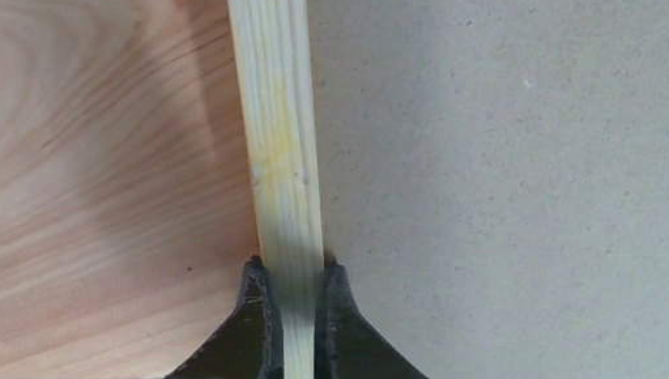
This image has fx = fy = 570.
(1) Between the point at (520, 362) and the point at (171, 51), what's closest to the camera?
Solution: The point at (171, 51)
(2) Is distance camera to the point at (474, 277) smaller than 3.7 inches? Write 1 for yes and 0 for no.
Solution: 0
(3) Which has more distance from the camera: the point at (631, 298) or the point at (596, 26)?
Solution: The point at (631, 298)
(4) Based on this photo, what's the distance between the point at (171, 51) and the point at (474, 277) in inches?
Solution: 4 inches
